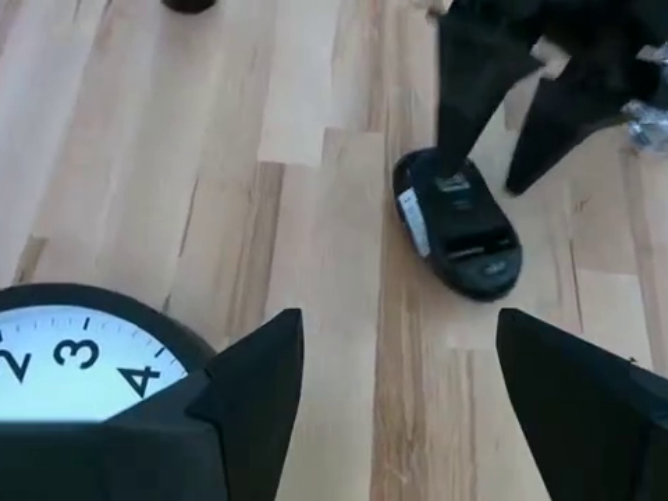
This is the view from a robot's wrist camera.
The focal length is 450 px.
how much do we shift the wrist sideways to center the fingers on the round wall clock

left 17.8 cm

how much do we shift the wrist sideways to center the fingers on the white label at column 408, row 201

right 1.7 cm

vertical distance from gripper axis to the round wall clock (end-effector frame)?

down 7.2 cm

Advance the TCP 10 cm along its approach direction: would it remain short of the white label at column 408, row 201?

yes

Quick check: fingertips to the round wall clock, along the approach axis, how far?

10.5 cm

